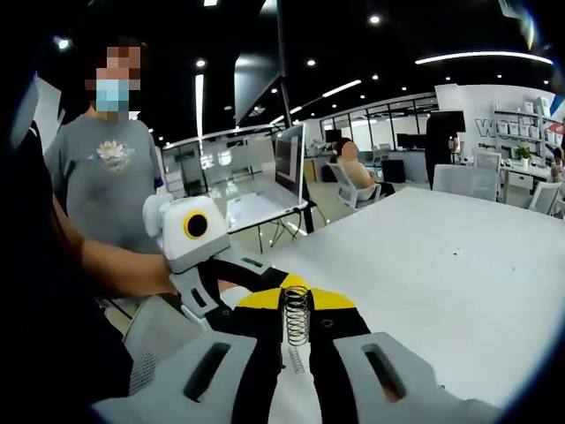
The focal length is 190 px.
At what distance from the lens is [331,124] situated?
5.441 m

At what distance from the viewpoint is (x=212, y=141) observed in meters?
5.104

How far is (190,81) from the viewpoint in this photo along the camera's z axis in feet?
8.682

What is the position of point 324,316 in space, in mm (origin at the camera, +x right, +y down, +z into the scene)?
(16, 51, 75)

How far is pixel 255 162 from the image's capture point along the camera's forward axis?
5.327 meters

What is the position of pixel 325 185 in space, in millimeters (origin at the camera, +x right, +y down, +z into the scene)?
(955, -601, 4942)

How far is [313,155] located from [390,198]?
4833 millimetres

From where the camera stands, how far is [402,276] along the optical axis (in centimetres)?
37.7

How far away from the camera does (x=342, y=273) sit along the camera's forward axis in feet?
1.484

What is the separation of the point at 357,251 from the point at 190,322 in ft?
1.589

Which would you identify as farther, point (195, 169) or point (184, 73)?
point (195, 169)

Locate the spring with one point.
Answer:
(297, 321)

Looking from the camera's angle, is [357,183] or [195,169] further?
[195,169]

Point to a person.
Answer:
[107,177]

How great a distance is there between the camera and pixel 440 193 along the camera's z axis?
2.726ft

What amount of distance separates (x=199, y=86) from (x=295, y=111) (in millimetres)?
3296

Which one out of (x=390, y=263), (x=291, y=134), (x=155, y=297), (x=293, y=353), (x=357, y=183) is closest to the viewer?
(x=155, y=297)

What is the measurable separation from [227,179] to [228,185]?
301mm

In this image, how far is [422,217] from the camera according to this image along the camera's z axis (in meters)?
0.633
